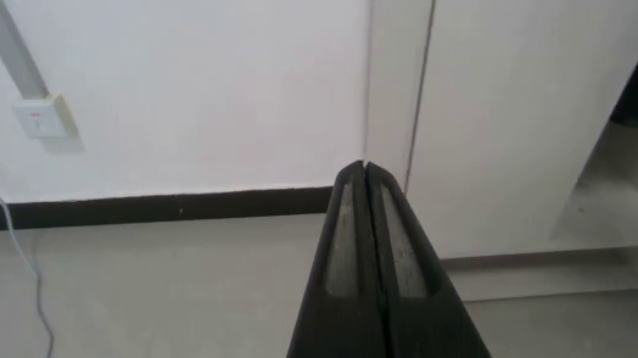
Estimate how far from the lens the spot at pixel (566, 82) is. Report lengths in mm. A rough figure will do. -> 421 mm
Figure out whether the spot at pixel (431, 23) or the spot at pixel (178, 5) is nearer the camera. -> the spot at pixel (431, 23)
Depth check: which is nearer the camera, the spot at pixel (74, 182) or the spot at pixel (179, 16)? -> the spot at pixel (179, 16)
I'd like the distance from the camera to the spot at pixel (171, 94). Report lengths in mm. A rough figure will do. -> 661 mm
